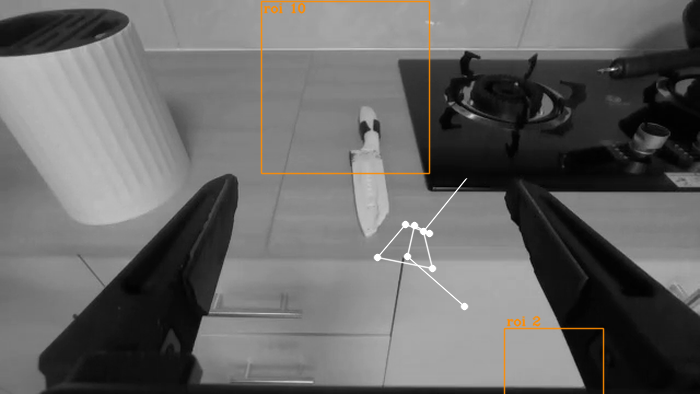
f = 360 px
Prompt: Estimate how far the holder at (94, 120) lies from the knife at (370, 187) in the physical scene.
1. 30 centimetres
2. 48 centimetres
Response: 1

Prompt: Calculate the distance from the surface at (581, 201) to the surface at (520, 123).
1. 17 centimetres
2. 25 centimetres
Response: 1

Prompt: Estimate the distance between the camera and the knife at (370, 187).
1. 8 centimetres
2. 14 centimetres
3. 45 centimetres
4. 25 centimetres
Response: 3

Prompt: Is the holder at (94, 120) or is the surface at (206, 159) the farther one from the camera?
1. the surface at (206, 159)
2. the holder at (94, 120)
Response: 1

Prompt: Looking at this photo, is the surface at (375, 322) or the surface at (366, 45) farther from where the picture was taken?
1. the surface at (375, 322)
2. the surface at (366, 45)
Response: 2

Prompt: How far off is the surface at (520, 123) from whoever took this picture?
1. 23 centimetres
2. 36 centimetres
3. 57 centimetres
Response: 3

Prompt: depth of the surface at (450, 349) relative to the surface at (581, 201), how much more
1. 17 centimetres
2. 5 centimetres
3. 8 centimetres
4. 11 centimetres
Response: 1

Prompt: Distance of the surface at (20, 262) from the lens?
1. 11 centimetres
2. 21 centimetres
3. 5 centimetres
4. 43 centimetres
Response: 4

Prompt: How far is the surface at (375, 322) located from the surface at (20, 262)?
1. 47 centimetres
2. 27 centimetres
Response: 1

